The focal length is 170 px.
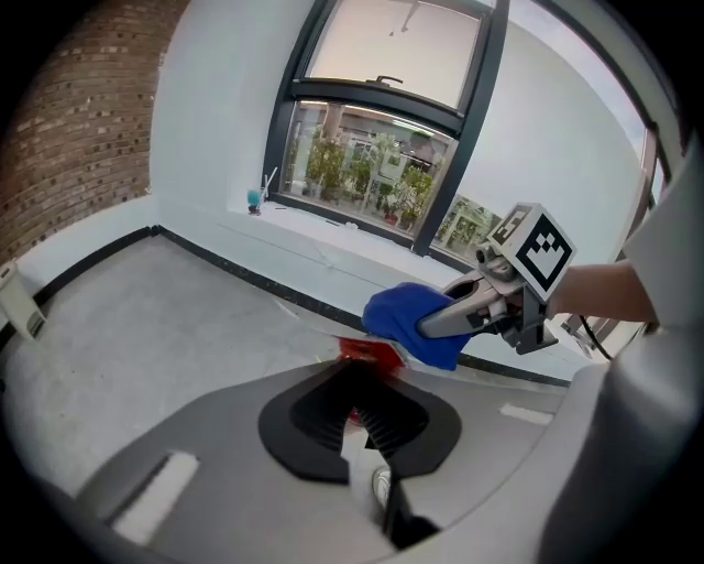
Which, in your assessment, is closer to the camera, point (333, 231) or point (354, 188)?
point (333, 231)

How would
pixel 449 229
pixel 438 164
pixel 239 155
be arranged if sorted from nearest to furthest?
pixel 239 155 < pixel 438 164 < pixel 449 229

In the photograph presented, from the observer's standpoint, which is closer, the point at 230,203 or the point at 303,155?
the point at 230,203

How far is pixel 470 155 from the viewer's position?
0.532 metres

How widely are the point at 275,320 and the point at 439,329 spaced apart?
72.9cm

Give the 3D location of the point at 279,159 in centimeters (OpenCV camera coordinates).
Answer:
(-41.8, -71.3, 80.7)

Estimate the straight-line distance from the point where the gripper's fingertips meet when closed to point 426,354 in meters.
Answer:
0.129

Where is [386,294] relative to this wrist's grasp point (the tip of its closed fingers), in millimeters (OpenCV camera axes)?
(39, -34, 105)

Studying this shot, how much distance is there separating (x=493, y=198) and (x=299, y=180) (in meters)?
1.102

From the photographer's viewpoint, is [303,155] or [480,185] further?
[303,155]

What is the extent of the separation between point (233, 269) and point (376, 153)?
100.8cm

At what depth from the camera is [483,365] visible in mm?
762

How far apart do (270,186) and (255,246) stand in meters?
0.417

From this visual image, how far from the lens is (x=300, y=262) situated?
0.704 metres

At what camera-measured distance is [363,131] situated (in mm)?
692

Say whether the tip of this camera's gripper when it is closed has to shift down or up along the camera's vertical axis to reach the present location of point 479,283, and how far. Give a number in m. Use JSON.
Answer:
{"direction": "up", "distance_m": 0.049}

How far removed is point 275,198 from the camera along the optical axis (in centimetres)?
88.4

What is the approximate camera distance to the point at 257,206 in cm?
66.9

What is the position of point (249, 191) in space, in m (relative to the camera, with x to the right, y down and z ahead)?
(-0.446, -0.390, 0.609)

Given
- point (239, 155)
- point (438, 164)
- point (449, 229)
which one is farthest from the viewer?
point (449, 229)

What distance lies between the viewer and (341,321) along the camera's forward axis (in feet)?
2.684

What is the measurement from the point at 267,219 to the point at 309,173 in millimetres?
438

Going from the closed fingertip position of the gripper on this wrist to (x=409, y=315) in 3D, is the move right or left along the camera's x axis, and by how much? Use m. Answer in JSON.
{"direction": "right", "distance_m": 0.065}

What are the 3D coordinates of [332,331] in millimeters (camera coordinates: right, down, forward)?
(-88, 247, 779)

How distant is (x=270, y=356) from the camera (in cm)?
58.2

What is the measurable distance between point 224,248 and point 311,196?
0.589 meters

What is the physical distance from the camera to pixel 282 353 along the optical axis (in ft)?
2.009
